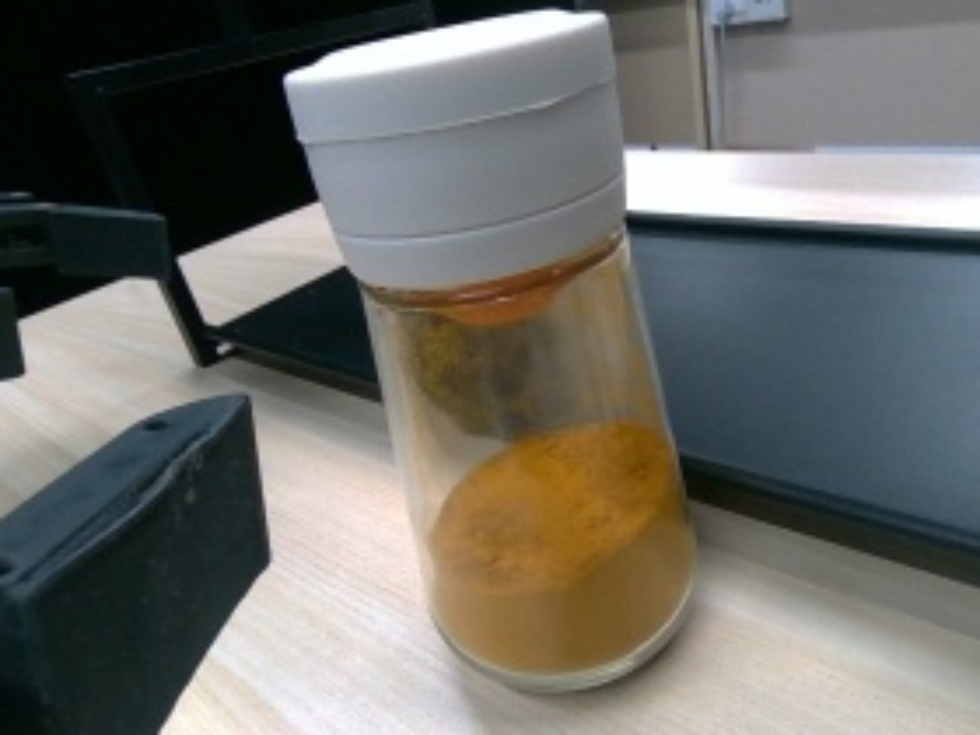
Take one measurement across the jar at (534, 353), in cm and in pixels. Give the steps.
True span ≈ 5.0 cm
Opposite edges: (382, 381), (644, 333)
Span in the image = √((644 − 382)² + (381 − 333)²) = 266 px
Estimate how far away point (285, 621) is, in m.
0.199
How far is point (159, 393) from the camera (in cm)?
34.4
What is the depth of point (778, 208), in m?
0.430
